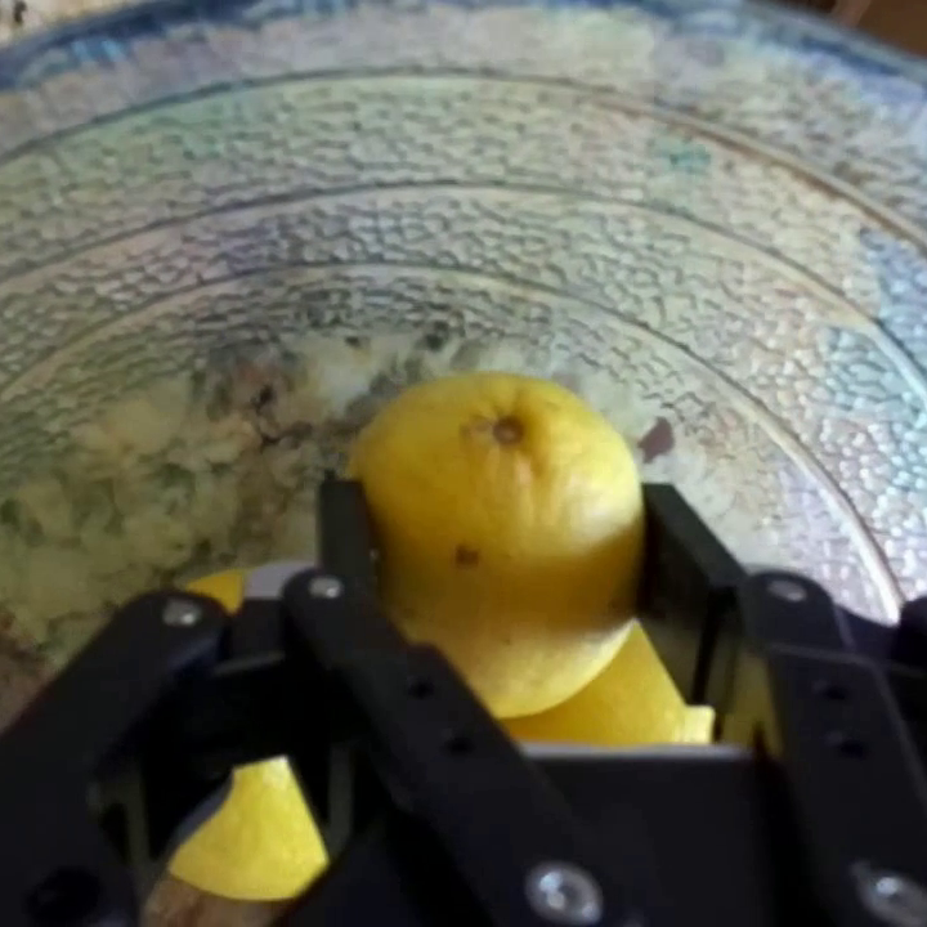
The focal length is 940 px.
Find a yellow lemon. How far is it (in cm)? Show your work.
Location: (493, 465)
Opposite edges: (469, 375), (552, 706)
Apparent span = √((552 - 469)² + (706 - 375)²) = 341 px
Actual span ≈ 5.8 cm
Depth = focal length × actual span / apparent span = 940 × 5.8 / 341 = 16.0 cm
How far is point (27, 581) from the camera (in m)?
0.21
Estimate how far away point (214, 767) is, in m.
0.12
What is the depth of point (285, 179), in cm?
14.0
